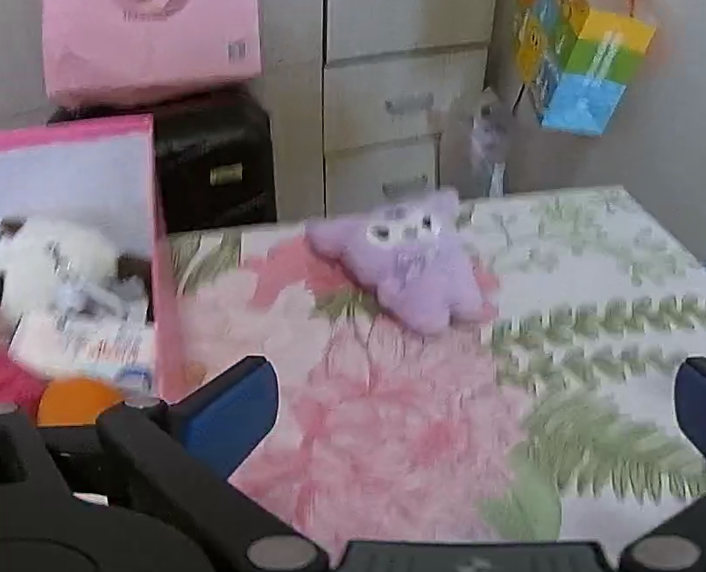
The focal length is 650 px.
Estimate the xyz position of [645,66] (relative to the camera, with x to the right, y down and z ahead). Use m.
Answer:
(0.402, -0.303, 0.806)

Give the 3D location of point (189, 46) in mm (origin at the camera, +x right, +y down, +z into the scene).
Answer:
(-236, -323, 848)

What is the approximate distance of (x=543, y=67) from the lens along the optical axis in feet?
2.839

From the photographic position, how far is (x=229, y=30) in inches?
33.70

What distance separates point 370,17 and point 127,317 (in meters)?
0.887

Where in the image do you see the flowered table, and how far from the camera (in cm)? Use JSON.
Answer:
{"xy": [585, 338], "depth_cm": 38.9}

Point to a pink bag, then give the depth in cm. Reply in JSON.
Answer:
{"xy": [151, 1], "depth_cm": 81.8}

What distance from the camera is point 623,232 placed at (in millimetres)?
482

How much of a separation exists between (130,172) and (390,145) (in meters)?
0.942

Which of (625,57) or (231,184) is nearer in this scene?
(625,57)

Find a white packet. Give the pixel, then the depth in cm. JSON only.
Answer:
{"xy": [86, 342], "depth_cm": 32.1}

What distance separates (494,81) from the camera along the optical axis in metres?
1.239

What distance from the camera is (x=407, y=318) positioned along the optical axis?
386 mm

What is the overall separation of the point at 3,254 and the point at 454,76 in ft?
3.458

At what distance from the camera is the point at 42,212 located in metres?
0.379

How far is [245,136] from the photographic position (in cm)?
89.2

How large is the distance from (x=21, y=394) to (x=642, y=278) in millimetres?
400

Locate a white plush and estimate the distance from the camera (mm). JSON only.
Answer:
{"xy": [51, 259], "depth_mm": 335}

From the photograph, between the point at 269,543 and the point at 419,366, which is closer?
the point at 269,543

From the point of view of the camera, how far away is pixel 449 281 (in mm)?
387

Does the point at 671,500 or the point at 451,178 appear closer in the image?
the point at 671,500

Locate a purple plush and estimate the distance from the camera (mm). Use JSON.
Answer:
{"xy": [414, 268], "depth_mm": 392}

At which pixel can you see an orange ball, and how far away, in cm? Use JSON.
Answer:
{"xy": [77, 399], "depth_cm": 27.5}
